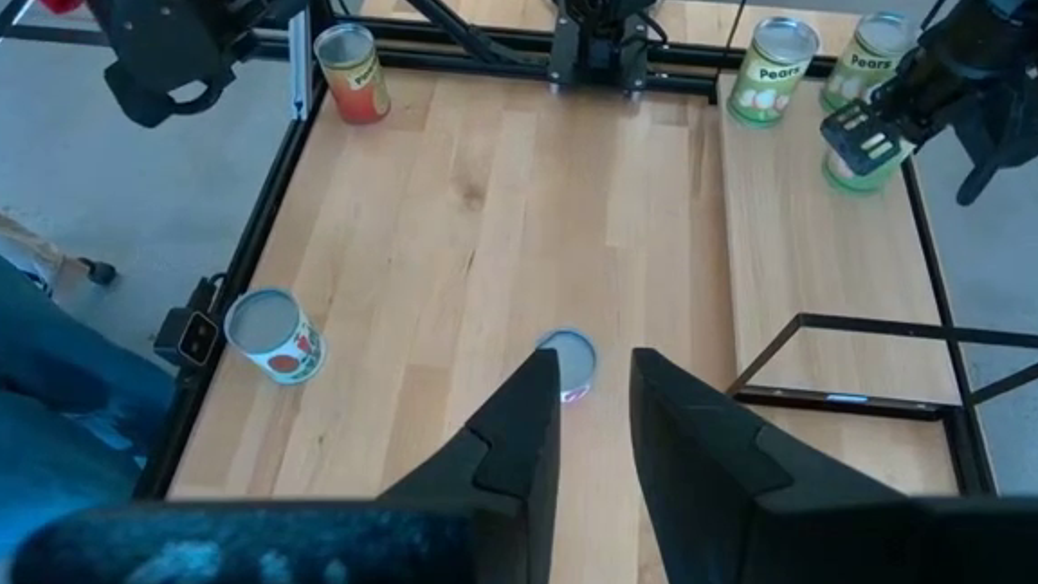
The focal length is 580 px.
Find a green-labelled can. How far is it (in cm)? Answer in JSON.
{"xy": [882, 42], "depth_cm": 61.2}
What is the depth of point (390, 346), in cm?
59.5
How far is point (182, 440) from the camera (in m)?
0.551
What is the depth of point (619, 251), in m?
0.653
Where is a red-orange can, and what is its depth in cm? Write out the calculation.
Location: (345, 44)
Endpoints: (329, 82), (378, 65)
Span in pixels = √((378 − 329)² + (82 − 65)²) = 52 px
True span ≈ 6.1 cm
Distance = focal length × true span ÷ span in pixels = 580 × 6.1 ÷ 52 = 68.0 cm
